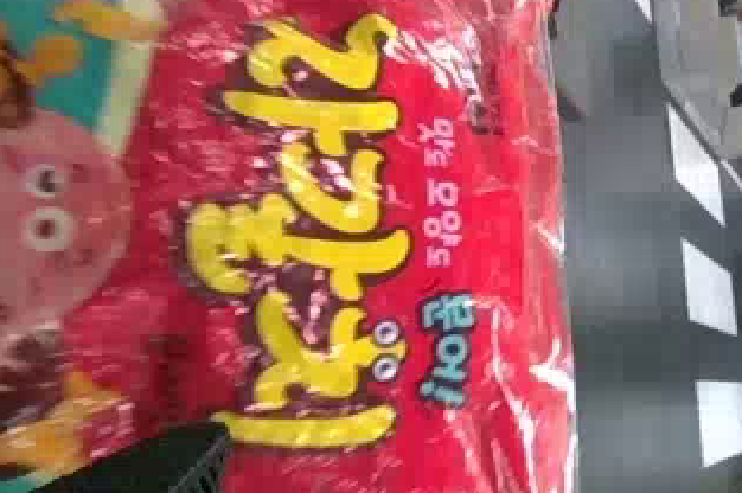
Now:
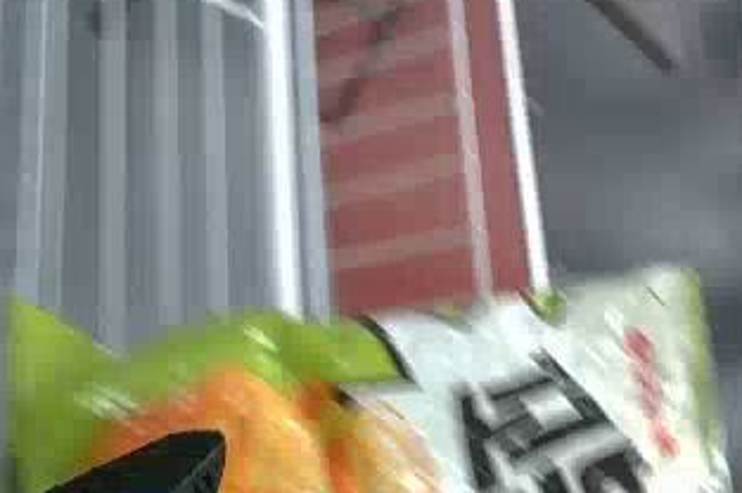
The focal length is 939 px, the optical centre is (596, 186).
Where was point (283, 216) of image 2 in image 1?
hidden
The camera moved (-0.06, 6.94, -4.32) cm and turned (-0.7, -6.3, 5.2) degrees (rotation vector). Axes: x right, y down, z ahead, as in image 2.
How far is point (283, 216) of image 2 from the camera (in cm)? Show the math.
Same point in image 1: hidden, so can't triangulate
Depth ~ 40.1 cm
